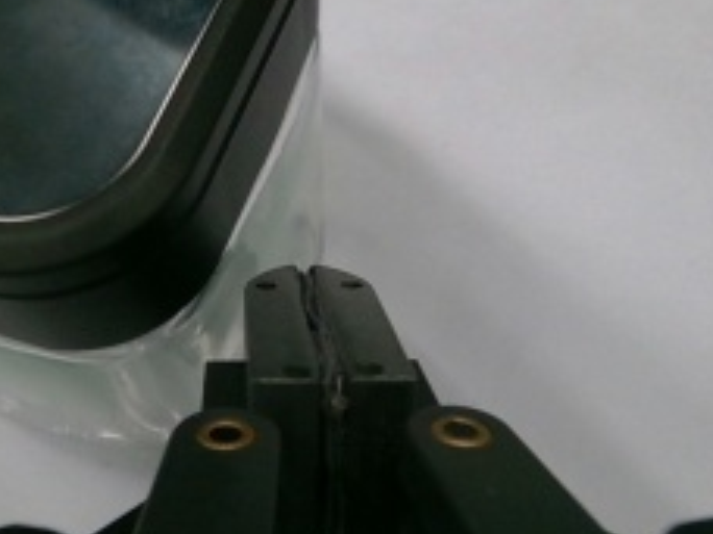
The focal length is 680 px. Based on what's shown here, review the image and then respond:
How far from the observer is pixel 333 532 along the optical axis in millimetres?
77

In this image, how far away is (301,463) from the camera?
0.074 meters

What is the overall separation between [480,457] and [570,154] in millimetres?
128

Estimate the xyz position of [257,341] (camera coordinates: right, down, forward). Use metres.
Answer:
(-0.012, 0.009, 0.080)

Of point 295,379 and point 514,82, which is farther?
point 514,82

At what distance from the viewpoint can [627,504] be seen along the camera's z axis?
0.447ft

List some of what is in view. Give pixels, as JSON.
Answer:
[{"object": "glass wall", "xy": [51, 382]}]

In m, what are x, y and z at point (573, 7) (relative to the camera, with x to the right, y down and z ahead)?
(0.061, -0.074, 0.207)

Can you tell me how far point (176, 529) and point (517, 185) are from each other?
0.137m

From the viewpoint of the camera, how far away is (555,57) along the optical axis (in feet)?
0.644

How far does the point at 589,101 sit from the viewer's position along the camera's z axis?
0.188 m

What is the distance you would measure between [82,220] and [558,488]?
0.054 metres

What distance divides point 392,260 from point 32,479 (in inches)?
3.62

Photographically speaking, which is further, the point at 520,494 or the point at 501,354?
the point at 501,354

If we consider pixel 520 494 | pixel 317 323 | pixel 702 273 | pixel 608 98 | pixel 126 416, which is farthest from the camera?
pixel 608 98

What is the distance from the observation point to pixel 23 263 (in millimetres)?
70

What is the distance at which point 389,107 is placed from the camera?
0.607 feet

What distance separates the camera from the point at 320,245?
162mm
